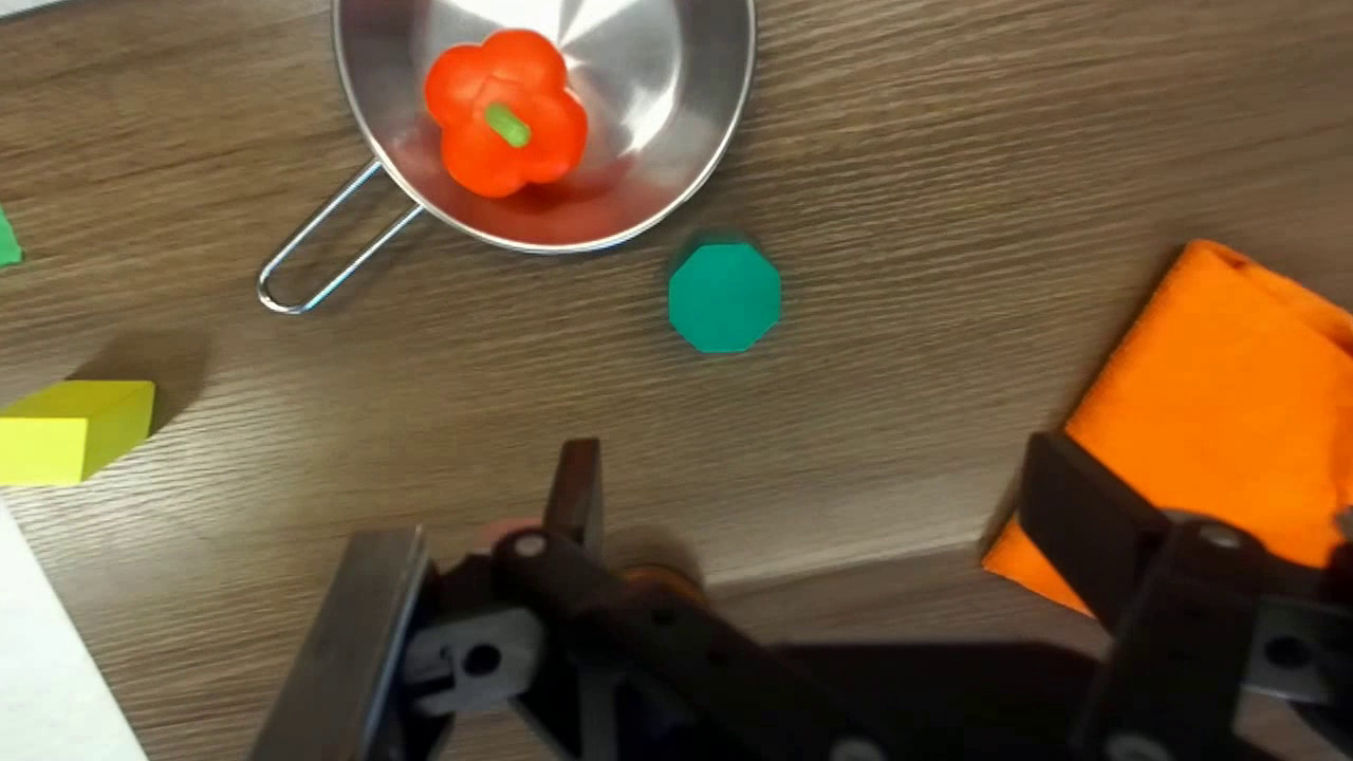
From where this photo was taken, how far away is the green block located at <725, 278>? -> about 0.271 m
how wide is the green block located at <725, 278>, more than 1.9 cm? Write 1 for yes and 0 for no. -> 1
